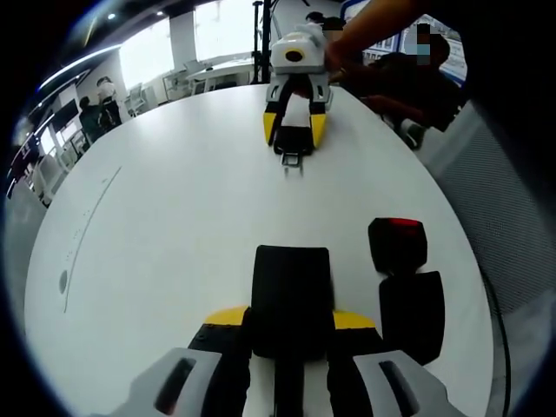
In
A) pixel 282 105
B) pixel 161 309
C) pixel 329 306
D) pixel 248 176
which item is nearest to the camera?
pixel 329 306

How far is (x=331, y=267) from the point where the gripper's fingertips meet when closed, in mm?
52

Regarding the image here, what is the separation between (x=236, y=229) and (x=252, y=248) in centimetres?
2.6

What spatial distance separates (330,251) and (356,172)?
12.1 cm

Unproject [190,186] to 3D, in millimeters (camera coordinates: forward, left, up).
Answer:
(208, 121, 44)

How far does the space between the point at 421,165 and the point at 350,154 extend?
137mm

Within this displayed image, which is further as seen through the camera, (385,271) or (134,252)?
(134,252)

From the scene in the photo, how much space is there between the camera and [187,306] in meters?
0.127

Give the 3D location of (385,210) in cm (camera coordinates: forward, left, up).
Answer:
(18.4, -11.0, 1.2)

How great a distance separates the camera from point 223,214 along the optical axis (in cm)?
18.1

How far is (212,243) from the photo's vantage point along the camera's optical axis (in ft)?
0.530

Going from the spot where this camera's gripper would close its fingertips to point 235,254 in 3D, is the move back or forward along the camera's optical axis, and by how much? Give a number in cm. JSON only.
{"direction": "forward", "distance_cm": 4.0}

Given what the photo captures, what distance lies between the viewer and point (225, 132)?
0.942ft

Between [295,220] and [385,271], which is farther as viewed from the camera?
[295,220]

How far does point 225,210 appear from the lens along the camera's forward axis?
0.184 m

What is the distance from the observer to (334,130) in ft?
0.940

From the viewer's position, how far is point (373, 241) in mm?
141

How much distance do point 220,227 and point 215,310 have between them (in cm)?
8.0

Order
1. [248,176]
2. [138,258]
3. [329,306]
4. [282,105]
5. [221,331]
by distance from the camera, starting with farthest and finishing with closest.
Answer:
1. [282,105]
2. [248,176]
3. [138,258]
4. [329,306]
5. [221,331]

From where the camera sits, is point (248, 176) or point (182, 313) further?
point (248, 176)

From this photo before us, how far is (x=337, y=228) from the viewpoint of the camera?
17.1cm

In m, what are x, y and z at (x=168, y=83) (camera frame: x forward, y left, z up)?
(2.506, 2.522, 2.962)

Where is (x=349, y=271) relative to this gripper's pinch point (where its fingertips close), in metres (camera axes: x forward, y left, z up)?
(0.031, -0.050, 0.016)

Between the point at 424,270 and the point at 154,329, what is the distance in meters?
0.260

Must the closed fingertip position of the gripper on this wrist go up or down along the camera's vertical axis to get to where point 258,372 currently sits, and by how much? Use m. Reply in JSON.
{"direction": "down", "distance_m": 0.051}

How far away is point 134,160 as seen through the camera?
10.42 inches

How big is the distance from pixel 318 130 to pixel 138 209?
263mm
